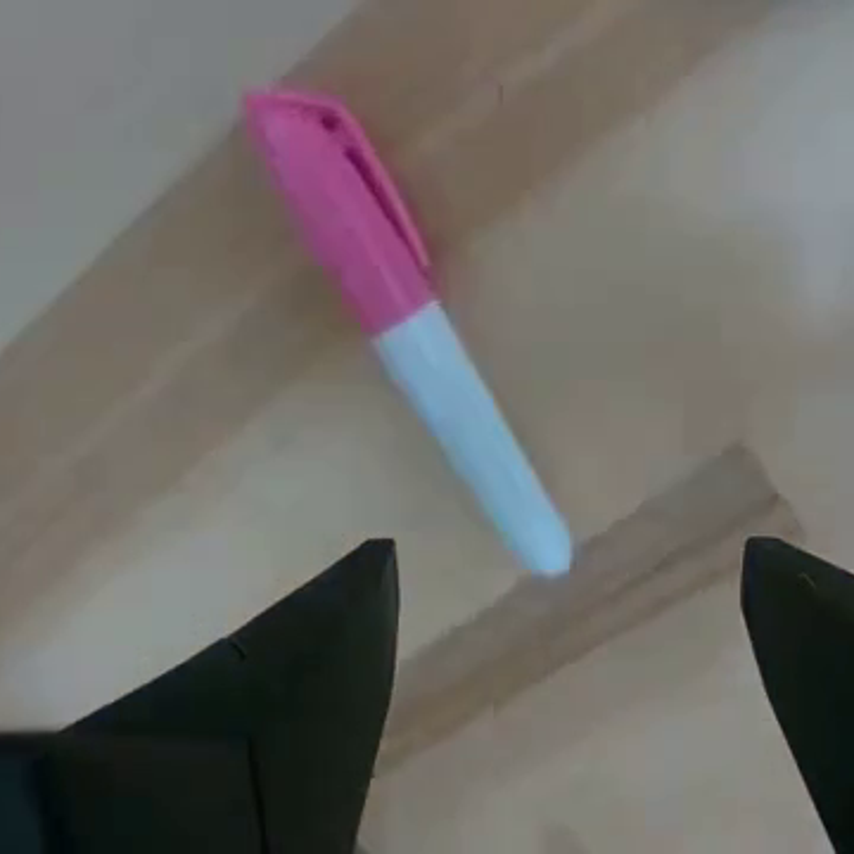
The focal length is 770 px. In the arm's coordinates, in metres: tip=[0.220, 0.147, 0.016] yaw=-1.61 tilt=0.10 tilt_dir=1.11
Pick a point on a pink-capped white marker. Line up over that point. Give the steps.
Pink-capped white marker: pixel (404, 321)
Spot straight below the gripper: (569, 494)
Offset right in the image ~ -0.026 m
Offset up in the image ~ 0.030 m
Image right, in the arm's axes = (cos(yaw), sin(yaw)) = (cos(-1.61), sin(-1.61)) = (-0.039, -0.999)
Image up, in the arm's axes = (-sin(yaw), cos(yaw)) = (0.999, -0.039)
Move = offset right * image right + offset up * image up = -0.026 * (-0.039, -0.999) + 0.030 * (0.999, -0.039) = (0.031, 0.025) m
Target = tip + move = (0.220, 0.147) + (0.031, 0.025) = (0.251, 0.172) m
Length of the move = sqrt(0.031**2 + 0.025**2) = 0.040 m
Lined up before moving (within 0.02 m)? 0.040 >= 0.02, so no
